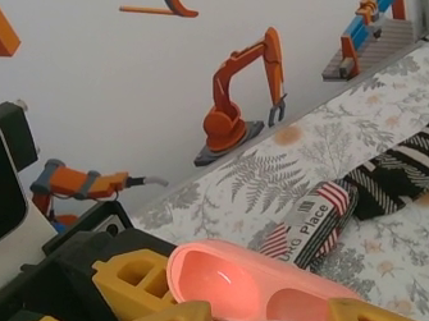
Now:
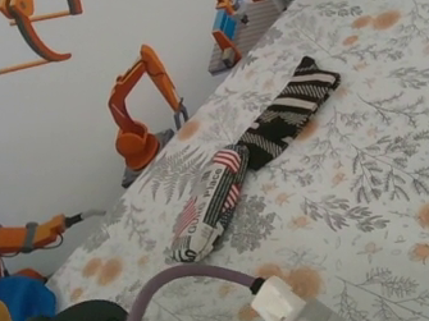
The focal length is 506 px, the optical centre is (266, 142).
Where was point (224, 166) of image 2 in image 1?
[331, 205]
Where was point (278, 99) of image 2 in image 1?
[404, 146]
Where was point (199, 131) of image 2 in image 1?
[300, 142]
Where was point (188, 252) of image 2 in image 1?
hidden
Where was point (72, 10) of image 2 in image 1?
out of view
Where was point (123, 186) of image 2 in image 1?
[195, 163]
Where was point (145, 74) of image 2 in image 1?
[260, 58]
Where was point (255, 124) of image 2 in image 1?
[370, 165]
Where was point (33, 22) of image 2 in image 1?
out of view
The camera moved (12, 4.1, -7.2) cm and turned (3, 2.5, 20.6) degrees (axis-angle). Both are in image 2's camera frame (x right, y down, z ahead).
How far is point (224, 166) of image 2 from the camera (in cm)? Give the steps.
In image 1: (331, 205)
Lens distortion: small
Corrected for the turn = (331, 205) rotated by (-3, -2.5, -20.6) degrees = (332, 208)
Parallax in x = 332 - 224 = 108 px
Pixels from centre = 332 - 266 = 66 px
Depth = (focal length * move right - pixels from centre * move ahead) / parallax = (506 * 12 - 66 * (-7.2)) / 108 = (6072 - (-475.2)) / 108 = 6547.2 / 108 = 60.6 cm
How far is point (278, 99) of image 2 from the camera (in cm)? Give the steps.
In image 1: (404, 146)
Lens distortion: small
Corrected for the turn = (404, 146) rotated by (-3, -2.5, -20.6) degrees = (378, 127)
Parallax in x = 378 - 278 = 100 px
Pixels from centre = 378 - 266 = 112 px
Depth = (focal length * move right - pixels from centre * move ahead) / parallax = (506 * 12 - 112 * (-7.2)) / 100 = (6072 - (-806.4)) / 100 = 6878.4 / 100 = 68.8 cm
